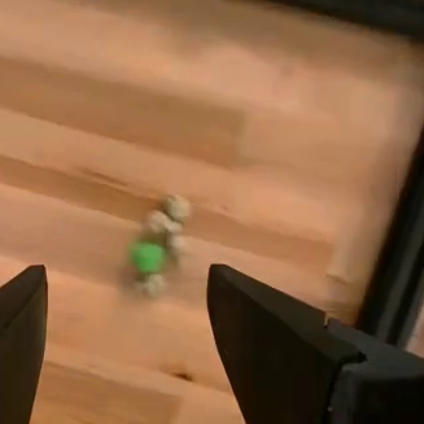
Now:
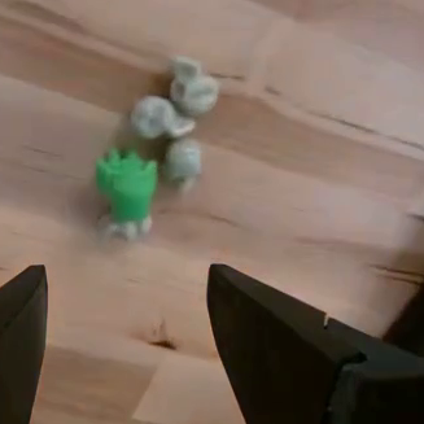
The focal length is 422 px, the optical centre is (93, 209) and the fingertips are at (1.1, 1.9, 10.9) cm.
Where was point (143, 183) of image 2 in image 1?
[153, 252]
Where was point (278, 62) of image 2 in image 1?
[223, 193]
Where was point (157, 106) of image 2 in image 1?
[159, 216]
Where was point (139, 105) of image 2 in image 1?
[149, 216]
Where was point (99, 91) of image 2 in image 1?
[126, 211]
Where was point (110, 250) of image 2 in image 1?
[141, 305]
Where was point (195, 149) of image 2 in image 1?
[183, 238]
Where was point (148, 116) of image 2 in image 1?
[155, 221]
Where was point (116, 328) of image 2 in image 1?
[146, 362]
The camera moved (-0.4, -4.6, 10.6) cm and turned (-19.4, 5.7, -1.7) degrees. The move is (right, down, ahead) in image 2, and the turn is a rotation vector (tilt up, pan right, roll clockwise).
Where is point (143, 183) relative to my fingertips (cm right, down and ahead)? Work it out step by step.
Match in image 1: (153, 252)
Lens distortion: small
Corrected for the turn = (153, 252) rotated by (19.4, -5.7, 1.7) degrees = (112, 108)
Shift in y = 108 - 183 = -75 px
Pixels from centre = 108 - 209 = -101 px
Depth = (focal length * move down - pixels from centre * move ahead) / shift = (422 * (-4.6) - (-101) * 10.6) / (-75) = (-1941.2 - (-1070.6)) / (-75) = -870.6 / (-75) = 11.6 cm
Right of the camera = (x - centre x) * depth / focal length = (143 - 93) * 11.6 / 422 = 1.4 cm
Down from the camera = (y - centre y) * depth / focal length = (183 - 209) * 11.6 / 422 = -0.7 cm
Offset = (right, down, depth) - fingertips = (1.4, -0.7, 11.6) - (1.1, 1.9, 10.9) = (0.3, -2.6, 0.7) cm
Between the fingers? no
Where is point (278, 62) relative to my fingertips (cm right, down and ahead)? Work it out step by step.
Match in image 1: (223, 193)
Lens distortion: small
Corrected for the turn = (223, 193) rotated by (19.4, -5.7, 1.7) degrees = (188, 48)
Shift in x = 188 - 278 = -90 px
Pixels from centre = 188 - 93 = 95 px
Depth = (focal length * move right - pixels from centre * move ahead) / shift = (422 * (-0.4) - 95 * 10.6) / (-90) = (-168.8 - 1007) / (-90) = -1175.8 / (-90) = 13.1 cm
Right of the camera = (x - centre x) * depth / focal length = (278 - 93) * 13.1 / 422 = 5.7 cm
Down from the camera = (y - centre y) * depth / focal length = (62 - 209) * 13.1 / 422 = -4.6 cm
Offset = (right, down, depth) - fingertips = (5.7, -4.6, 13.1) - (1.1, 1.9, 10.9) = (4.6, -6.5, 2.2) cm
Between the fingers? no
